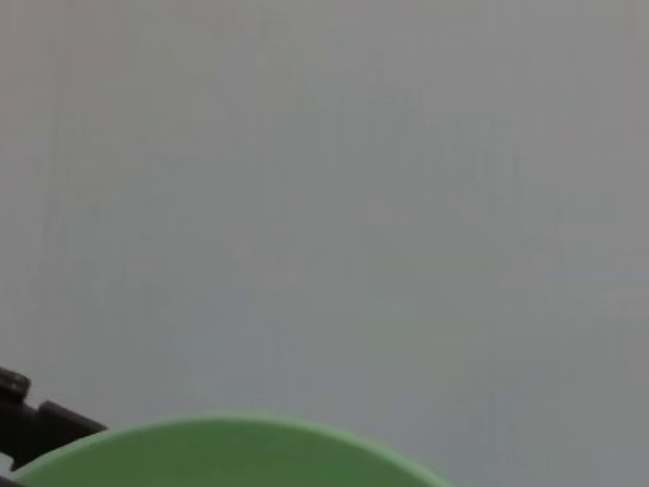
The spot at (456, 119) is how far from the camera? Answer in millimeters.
About 507 millimeters
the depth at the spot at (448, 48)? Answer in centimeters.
About 51.5 centimeters
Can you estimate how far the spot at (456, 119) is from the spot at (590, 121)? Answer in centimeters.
About 6.3 centimeters
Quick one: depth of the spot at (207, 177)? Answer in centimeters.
About 56.3 centimeters
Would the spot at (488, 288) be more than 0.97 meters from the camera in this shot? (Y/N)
N
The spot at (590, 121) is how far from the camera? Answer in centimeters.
About 47.9 centimeters
